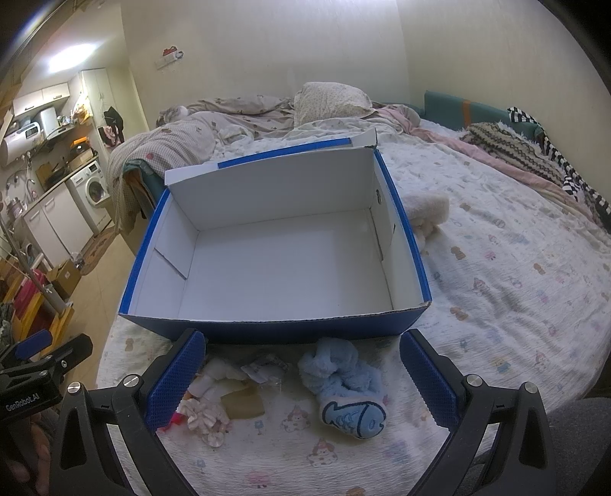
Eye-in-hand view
Measure the straight-line distance from pixel x=157, y=289 to pixel x=310, y=463. In cm, please. 29.6 cm.
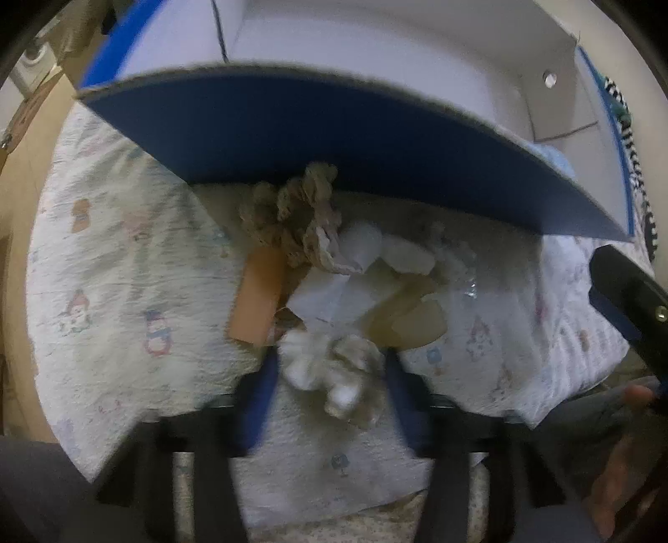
Measure the straight-line distance from pixel x=517, y=182 to pixel x=391, y=272. In cm, please. 8.9 cm.
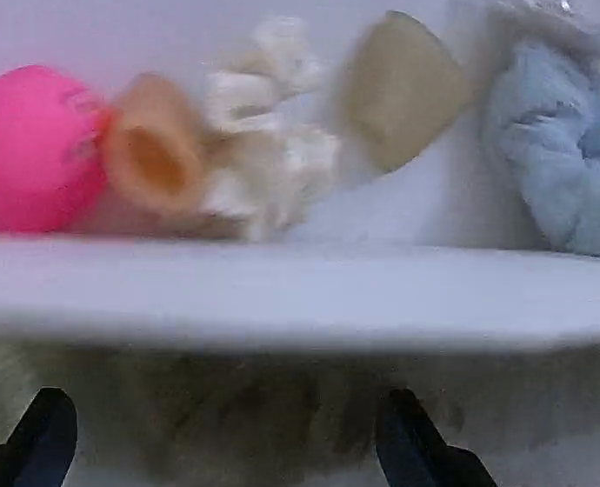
Measure the straight-line distance from pixel x=276, y=138 to pixel x=383, y=48. In cm, please. 6.5 cm.
